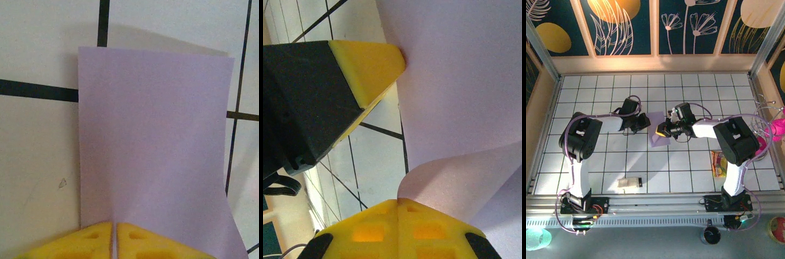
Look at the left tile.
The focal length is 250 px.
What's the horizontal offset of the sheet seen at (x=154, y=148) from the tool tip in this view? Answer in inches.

Approximately 0.7 inches to the right.

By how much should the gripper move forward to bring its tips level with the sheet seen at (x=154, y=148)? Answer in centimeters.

Close to 2.3 centimeters.

